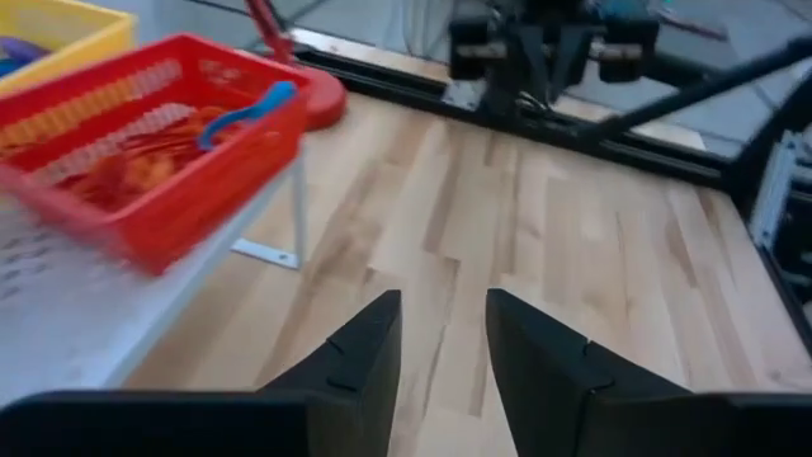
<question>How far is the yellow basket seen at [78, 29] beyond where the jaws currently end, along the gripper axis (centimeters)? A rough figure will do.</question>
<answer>Something like 22 centimeters.</answer>
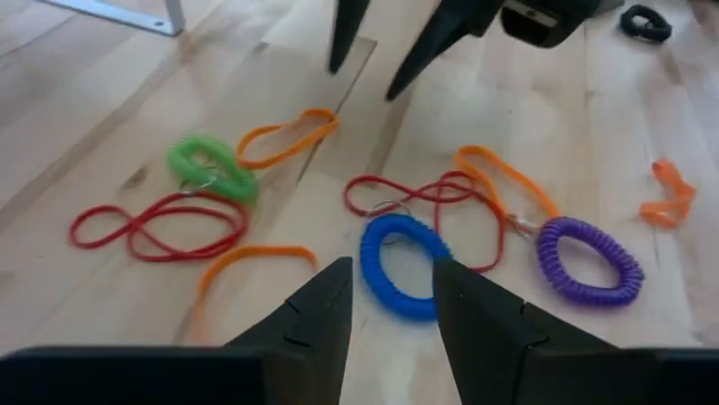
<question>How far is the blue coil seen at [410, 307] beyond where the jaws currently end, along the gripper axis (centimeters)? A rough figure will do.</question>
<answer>Something like 4 centimeters.</answer>
